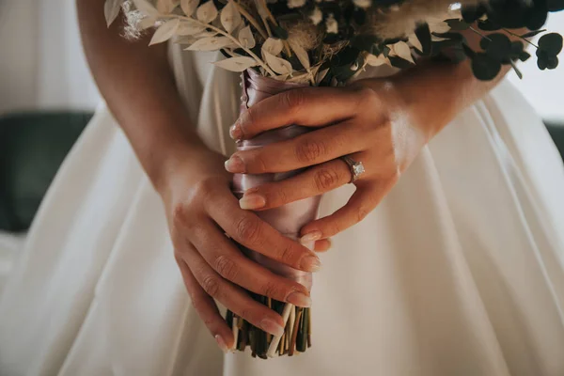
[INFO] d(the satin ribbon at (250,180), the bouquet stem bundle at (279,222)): 41 millimeters
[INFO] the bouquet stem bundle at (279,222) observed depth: 526 millimeters
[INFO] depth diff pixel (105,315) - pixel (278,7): 203 millimeters
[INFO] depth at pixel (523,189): 694 millimeters
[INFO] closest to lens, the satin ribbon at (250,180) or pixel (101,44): the satin ribbon at (250,180)
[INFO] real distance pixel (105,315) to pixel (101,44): 275 millimeters
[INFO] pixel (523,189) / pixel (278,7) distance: 370 millimeters
